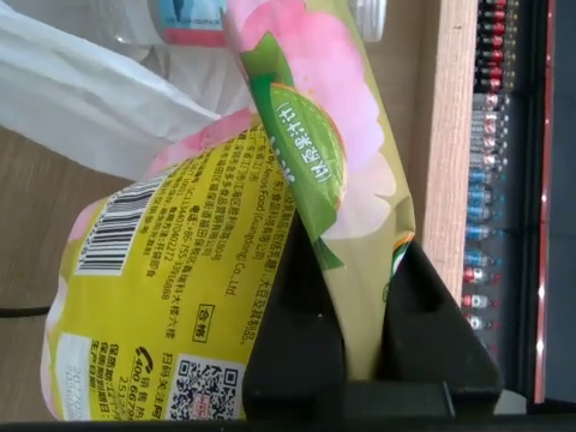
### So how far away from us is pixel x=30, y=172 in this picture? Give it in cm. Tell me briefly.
About 23.6 cm from the camera.

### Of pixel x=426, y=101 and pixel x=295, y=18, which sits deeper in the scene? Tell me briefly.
It would be pixel x=426, y=101.

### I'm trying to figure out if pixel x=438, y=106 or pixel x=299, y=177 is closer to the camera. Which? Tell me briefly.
Pretty sure it's pixel x=299, y=177.

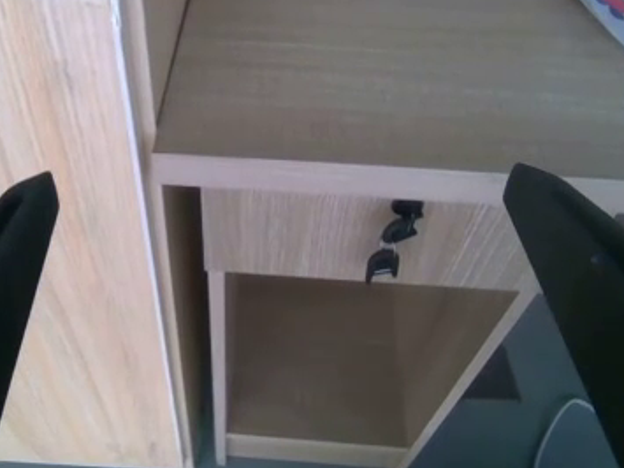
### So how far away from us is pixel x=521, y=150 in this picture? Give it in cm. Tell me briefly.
About 40.2 cm from the camera.

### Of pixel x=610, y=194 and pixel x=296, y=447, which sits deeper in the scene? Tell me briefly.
It would be pixel x=296, y=447.

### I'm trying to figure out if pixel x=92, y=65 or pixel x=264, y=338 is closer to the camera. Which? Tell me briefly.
Pretty sure it's pixel x=92, y=65.

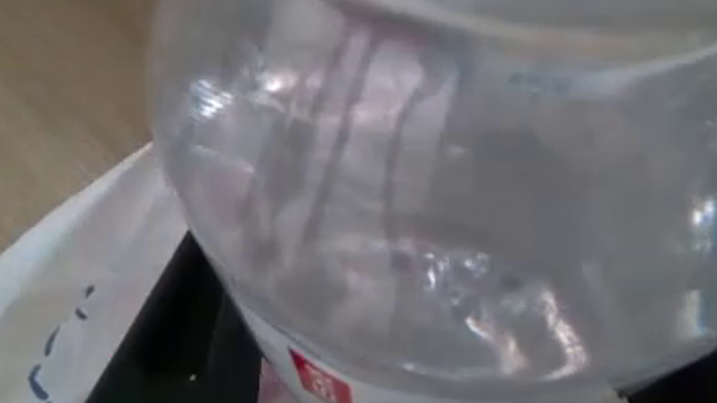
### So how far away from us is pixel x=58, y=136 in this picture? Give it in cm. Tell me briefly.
About 28.3 cm from the camera.

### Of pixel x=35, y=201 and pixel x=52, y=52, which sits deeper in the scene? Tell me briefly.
It would be pixel x=52, y=52.

